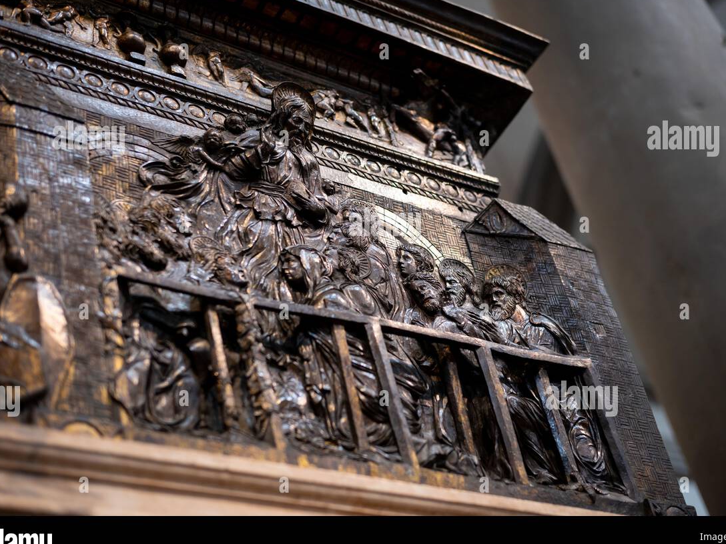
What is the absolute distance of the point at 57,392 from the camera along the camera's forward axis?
2.67 m

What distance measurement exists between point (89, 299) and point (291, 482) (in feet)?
2.52

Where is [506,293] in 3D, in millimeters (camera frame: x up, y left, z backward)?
(-81, -557, -4053)

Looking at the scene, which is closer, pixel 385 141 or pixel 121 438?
pixel 121 438

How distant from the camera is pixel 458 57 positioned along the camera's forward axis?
4.66m

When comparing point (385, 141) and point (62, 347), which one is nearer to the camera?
point (62, 347)

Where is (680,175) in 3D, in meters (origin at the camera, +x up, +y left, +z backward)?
(0.49, -1.62, -5.31)

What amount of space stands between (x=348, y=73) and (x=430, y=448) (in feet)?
6.41

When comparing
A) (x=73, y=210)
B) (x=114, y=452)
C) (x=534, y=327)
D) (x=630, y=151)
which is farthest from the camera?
(x=630, y=151)

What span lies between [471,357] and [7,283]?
1610 millimetres

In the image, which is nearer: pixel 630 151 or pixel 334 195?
pixel 334 195

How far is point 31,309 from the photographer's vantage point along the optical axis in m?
2.78

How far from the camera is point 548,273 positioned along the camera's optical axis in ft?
13.8

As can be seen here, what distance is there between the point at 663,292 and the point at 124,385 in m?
3.23

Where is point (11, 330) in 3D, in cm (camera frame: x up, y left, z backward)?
(-15, 90, -270)

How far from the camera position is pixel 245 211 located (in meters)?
3.67

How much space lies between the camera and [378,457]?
307 cm

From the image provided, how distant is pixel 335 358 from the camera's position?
10.9ft

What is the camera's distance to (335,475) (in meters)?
2.87

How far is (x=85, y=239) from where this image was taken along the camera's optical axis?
3.07m

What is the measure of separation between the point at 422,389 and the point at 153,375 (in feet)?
3.17

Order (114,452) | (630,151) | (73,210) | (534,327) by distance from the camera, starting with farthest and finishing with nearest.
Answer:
(630,151), (534,327), (73,210), (114,452)

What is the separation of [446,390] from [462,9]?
1.90m
